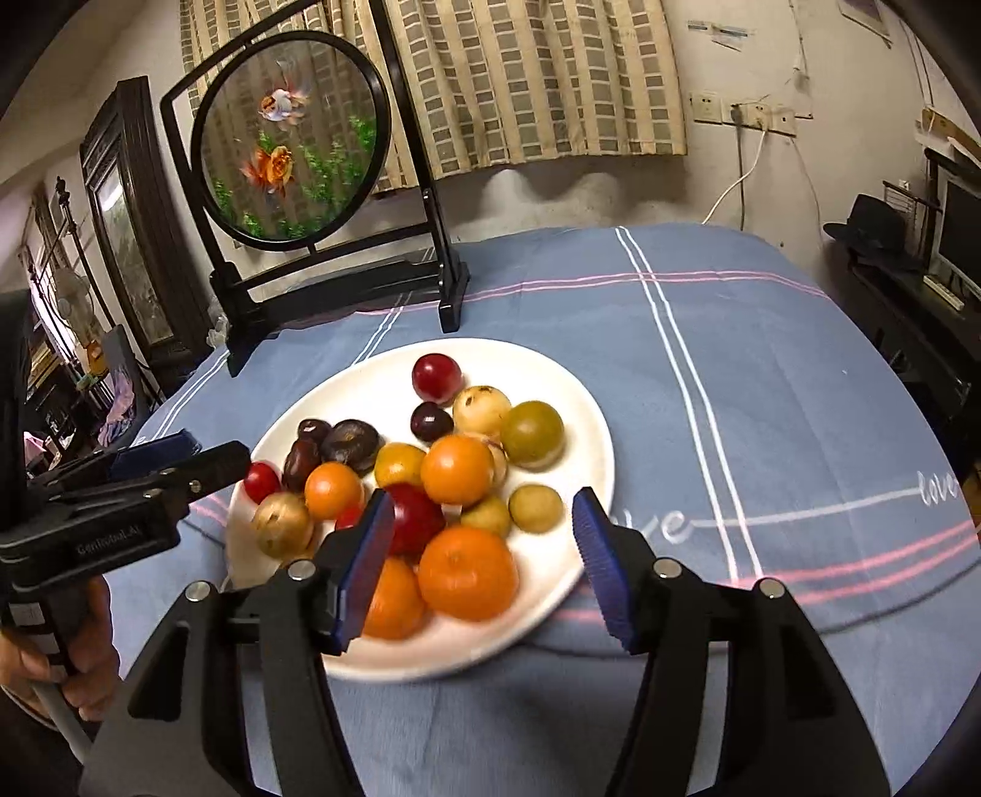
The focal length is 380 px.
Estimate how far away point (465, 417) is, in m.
0.233
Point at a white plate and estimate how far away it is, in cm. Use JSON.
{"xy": [373, 391], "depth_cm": 30.7}
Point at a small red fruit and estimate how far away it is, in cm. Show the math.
Position in the image: (437, 377)
Opposite edges: (412, 371), (462, 384)
Apparent span = √((462 - 412)² + (384 - 371)²) = 52 px
True span ≈ 3.8 cm
Depth = focal length · true span / apparent span = 380 · 3.8 / 52 = 27.8 cm
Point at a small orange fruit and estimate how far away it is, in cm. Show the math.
Position in the image: (458, 466)
Opposite edges: (421, 466), (493, 472)
Apparent span = √((493 - 421)² + (472 - 466)²) = 72 px
True span ≈ 3.5 cm
Depth = focal length · true span / apparent span = 380 · 3.5 / 72 = 18.5 cm
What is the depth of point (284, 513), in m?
0.199
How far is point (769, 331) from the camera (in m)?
0.256
